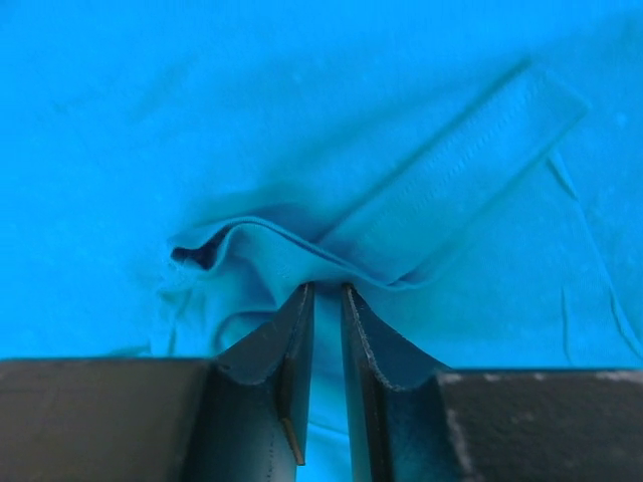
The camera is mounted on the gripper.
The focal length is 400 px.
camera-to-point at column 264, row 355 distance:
8.2cm
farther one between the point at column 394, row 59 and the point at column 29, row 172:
the point at column 29, row 172
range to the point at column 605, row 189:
13.5cm
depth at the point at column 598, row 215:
13.8cm
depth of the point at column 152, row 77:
13.5cm
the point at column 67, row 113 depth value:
14.1cm
